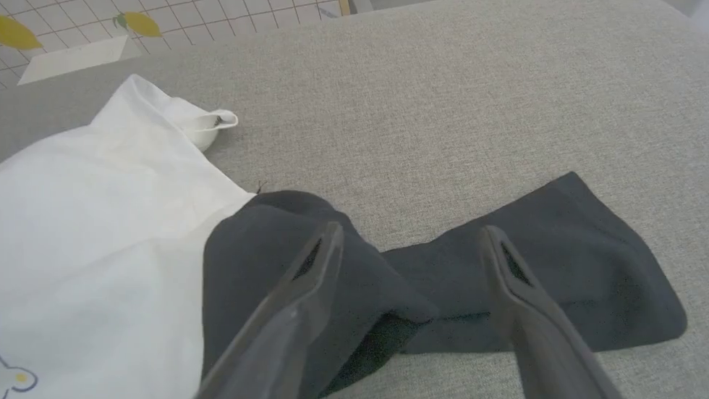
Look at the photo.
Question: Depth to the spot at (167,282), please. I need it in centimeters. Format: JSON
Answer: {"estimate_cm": 19.6}

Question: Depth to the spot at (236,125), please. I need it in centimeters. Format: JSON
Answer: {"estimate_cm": 26.3}

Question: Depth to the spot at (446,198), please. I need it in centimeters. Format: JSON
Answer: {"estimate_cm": 20.8}

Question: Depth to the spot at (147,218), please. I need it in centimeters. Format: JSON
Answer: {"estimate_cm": 22.1}

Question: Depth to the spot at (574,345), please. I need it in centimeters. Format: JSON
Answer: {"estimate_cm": 6.5}

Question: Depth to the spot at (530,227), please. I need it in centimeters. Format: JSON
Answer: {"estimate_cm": 18.4}

